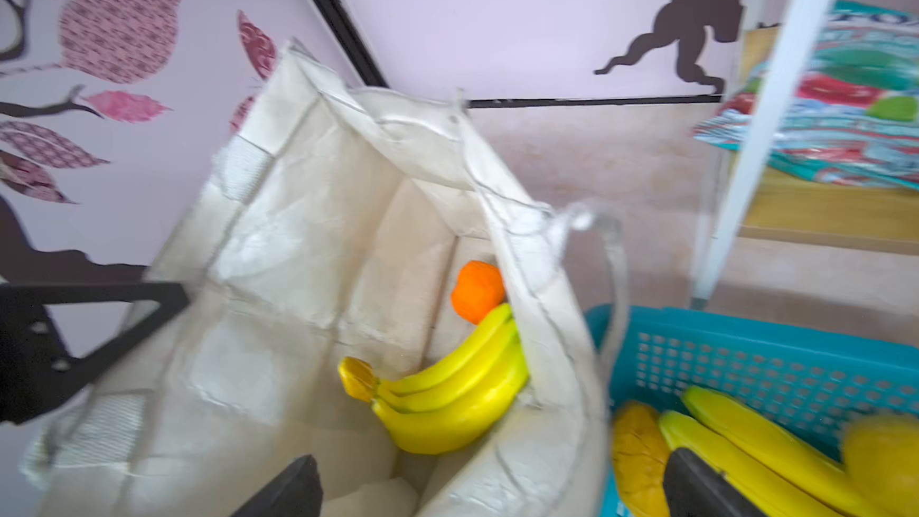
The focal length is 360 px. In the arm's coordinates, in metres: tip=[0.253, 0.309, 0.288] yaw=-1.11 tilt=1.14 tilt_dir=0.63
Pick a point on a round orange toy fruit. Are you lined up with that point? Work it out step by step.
Round orange toy fruit: at (477, 295)
Where the gripper would land, going straight down: (570, 507)
Error right in the image ≈ -0.092 m
Error up in the image ≈ 0.197 m
Image right, in the arm's axes = (cos(yaw), sin(yaw)) = (cos(-1.11), sin(-1.11)) = (0.445, -0.896)
Image up, in the arm's axes = (-sin(yaw), cos(yaw)) = (0.896, 0.445)
Move = error right × image right + error up × image up = -0.092 × (0.445, -0.896) + 0.197 × (0.896, 0.445) = (0.136, 0.170) m
Goal = tip + move = (0.253, 0.309) + (0.136, 0.170) = (0.389, 0.479) m
Length of the move = √(0.136² + 0.170²) = 0.218 m
Lined up (within 0.02 m)? 0.218 ≥ 0.02, so no
